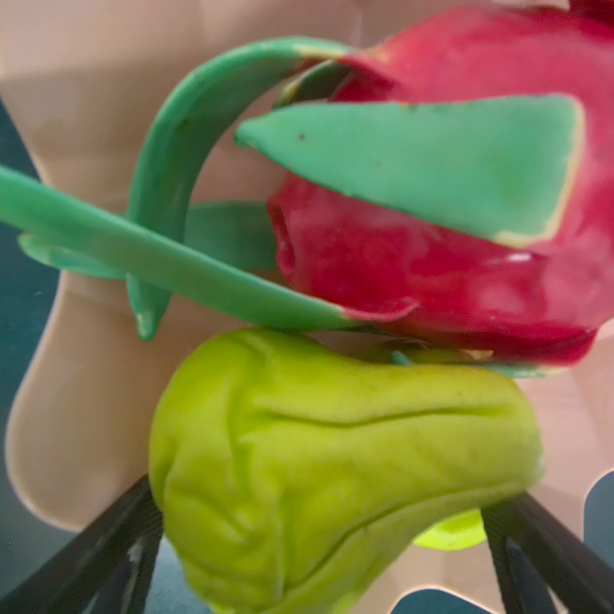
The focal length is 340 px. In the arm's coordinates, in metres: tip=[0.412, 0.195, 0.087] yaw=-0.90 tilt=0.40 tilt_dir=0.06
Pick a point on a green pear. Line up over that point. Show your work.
Green pear: pixel (338, 457)
Going straight down, the gripper lands at: (328, 503)
Offset right in the image ≈ -0.004 m
Offset up in the image ≈ 0.027 m
Image right, in the arm's axes = (cos(yaw), sin(yaw)) = (cos(-0.90), sin(-0.90)) = (0.622, -0.783)
Image up, in the arm's axes = (-sin(yaw), cos(yaw)) = (0.783, 0.622)
Move = offset right · image right + offset up · image up = -0.004 · (0.622, -0.783) + 0.027 · (0.783, 0.622) = (0.019, 0.020) m
New position = tip + move = (0.412, 0.195) + (0.019, 0.020) = (0.431, 0.215) m
Distance to move = √(0.019² + 0.020²) = 0.028 m
Already lined up (within 0.02 m)? 0.028 ≥ 0.02, so no
